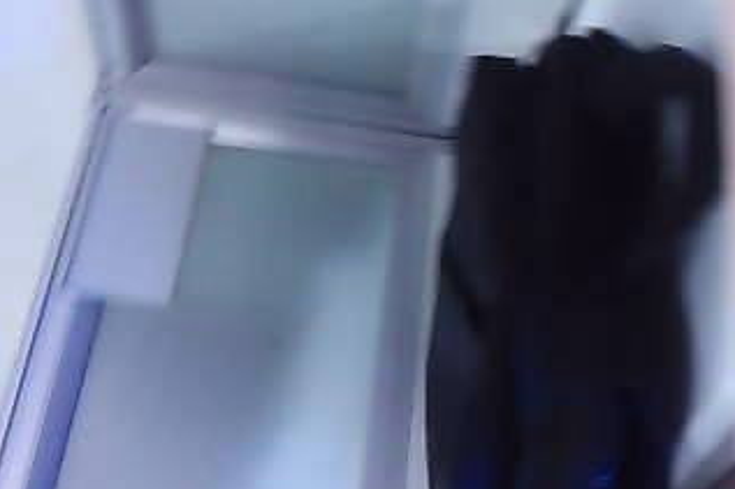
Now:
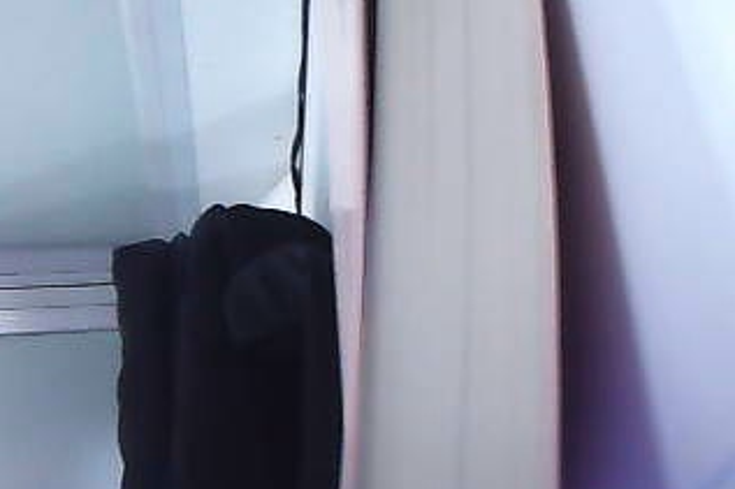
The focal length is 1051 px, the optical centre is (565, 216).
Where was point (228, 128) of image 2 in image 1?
[497, 6]
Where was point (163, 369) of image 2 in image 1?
[520, 143]
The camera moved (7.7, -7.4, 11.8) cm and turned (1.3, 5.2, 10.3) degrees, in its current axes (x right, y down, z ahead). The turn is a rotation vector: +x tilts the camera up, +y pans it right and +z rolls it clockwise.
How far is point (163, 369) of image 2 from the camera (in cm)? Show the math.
In image 1: (520, 143)
Lens distortion: small
With the camera's turn undone = (520, 143) rotated by (-1.3, -5.2, -10.3) degrees = (414, 184)
Parallax in x = 414 − 163 = 251 px
Pixels from centre = 414 − 565 = -151 px
Depth = (focal length × move right − pixels from centre × move ahead) / parallax = (1051 × 7.7 − (-151) × 11.8) / 251 = (8092.7 − (-1781.8)) / 251 = 9874.5 / 251 = 39.3 cm
